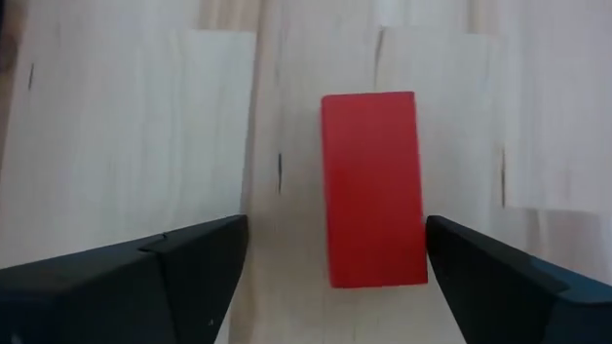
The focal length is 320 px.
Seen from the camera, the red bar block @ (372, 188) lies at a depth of 0.093 m.
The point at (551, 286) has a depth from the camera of 0.060 m.
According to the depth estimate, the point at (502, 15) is 0.116 m from the camera.
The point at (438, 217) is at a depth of 0.102 m.
